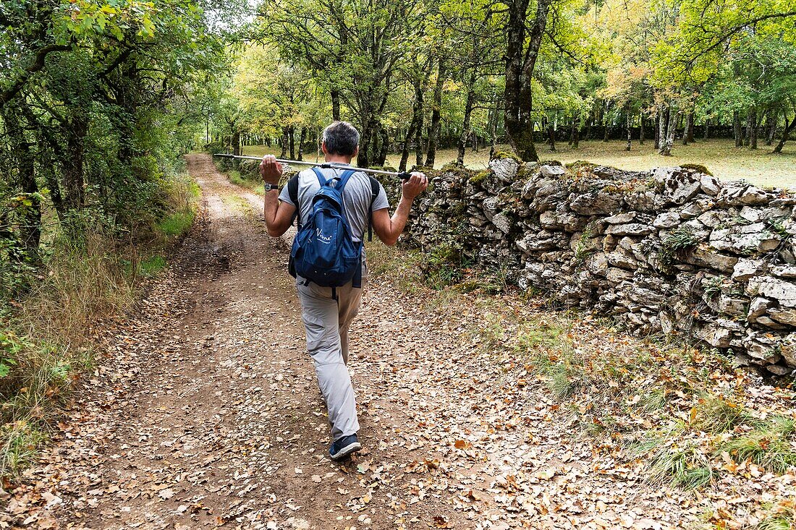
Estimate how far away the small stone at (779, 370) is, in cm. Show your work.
Edges: (765, 367), (791, 373)
Physical size: about 26.4 cm
Size in the image = sqrt((791 - 765)^2 + (373 - 367)^2) = 27 px
Focal length: about 420 px
Distance = focal length * physical size / size in the image = 420 * 26.4 / 27 = 410.7 cm
